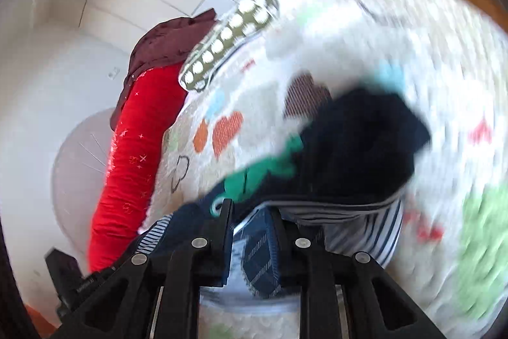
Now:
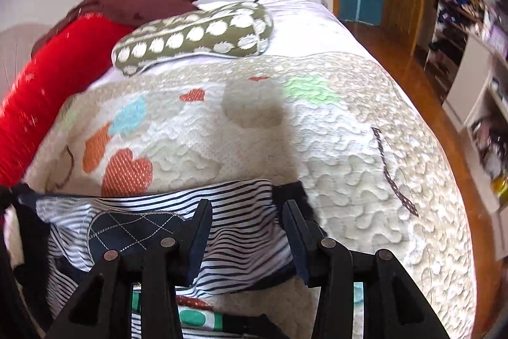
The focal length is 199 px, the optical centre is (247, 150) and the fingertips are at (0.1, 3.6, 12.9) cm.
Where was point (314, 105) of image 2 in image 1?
[318, 17]
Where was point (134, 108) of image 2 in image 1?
[215, 98]
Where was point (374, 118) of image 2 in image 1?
out of view
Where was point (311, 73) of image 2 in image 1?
[309, 3]
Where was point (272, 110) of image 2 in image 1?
[296, 39]
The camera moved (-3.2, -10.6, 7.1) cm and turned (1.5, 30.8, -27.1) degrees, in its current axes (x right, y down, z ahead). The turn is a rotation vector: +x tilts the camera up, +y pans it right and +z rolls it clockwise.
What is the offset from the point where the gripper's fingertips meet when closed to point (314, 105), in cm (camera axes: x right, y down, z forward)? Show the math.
Same point in image 1: (318, 17)
Lens distortion: too large to triangulate
Depth by eye: about 22.9 cm
Right of the camera: about 8.2 cm
Down from the camera: about -5.5 cm
From the fingertips = (right, down, depth) - fingertips = (8.2, -5.5, 22.9) - (0.1, 3.6, 12.9) = (8.1, -9.1, 10.0) cm
Would closing now pinch that exact spot? no
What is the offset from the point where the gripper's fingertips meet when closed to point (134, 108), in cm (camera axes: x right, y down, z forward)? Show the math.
Same point in image 1: (215, 98)
Lens distortion: too large to triangulate
Depth by eye: about 28.1 cm
Right of the camera: about -18.4 cm
Down from the camera: about -6.9 cm
From the fingertips = (right, down, depth) - fingertips = (-18.4, -6.9, 28.1) - (0.1, 3.6, 12.9) = (-18.5, -10.5, 15.2) cm
Would closing now pinch that exact spot? no
